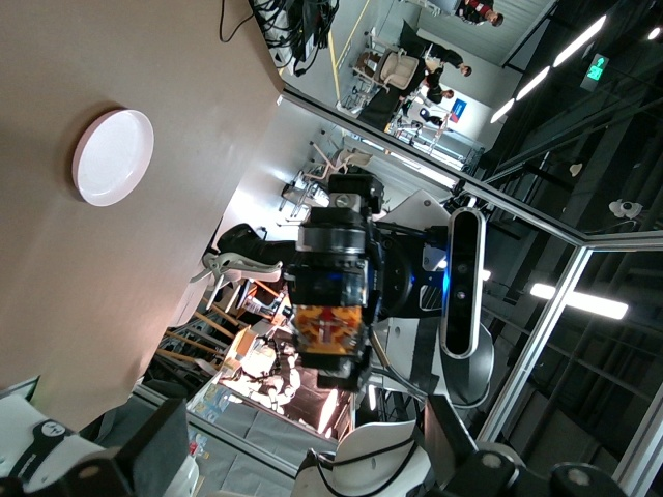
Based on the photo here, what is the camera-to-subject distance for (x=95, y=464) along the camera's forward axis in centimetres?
10.5

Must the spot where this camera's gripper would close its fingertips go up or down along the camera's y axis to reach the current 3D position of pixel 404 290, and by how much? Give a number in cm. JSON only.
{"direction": "up", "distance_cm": 3.5}

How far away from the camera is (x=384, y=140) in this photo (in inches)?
52.08

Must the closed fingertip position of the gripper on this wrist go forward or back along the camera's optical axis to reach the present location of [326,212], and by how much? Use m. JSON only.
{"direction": "forward", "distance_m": 0.074}

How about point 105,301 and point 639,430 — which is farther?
point 105,301

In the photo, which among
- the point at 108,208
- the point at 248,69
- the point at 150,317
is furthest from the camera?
the point at 150,317

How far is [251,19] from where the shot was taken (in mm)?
945

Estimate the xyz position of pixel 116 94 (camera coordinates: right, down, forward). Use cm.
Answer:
(-35.5, -25.8, 64.8)

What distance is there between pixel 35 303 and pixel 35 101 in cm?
36.8

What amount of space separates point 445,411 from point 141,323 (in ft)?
4.023

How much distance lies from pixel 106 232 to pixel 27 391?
0.360 metres

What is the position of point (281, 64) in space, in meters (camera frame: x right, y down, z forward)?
(-0.158, -0.558, 1.183)

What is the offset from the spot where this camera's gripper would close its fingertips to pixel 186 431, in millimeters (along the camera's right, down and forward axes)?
(-45, 4, -16)

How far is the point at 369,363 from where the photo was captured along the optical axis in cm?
25.8

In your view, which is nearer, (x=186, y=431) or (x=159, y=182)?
(x=186, y=431)

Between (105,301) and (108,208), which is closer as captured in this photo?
(108,208)

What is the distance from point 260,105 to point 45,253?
790 millimetres

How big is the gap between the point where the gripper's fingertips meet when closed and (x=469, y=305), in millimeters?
156

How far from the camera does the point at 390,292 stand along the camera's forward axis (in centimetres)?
30.0

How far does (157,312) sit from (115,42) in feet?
2.842

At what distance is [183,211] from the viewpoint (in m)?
1.102

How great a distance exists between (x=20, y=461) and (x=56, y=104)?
0.592 m

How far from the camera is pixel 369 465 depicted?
54.7 centimetres

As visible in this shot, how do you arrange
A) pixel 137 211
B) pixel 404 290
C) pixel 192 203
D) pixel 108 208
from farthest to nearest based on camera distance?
pixel 192 203, pixel 137 211, pixel 108 208, pixel 404 290

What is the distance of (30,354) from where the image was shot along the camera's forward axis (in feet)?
2.484

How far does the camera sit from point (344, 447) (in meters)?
0.598

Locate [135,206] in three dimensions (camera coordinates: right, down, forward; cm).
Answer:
(-42.9, -10.0, 85.8)
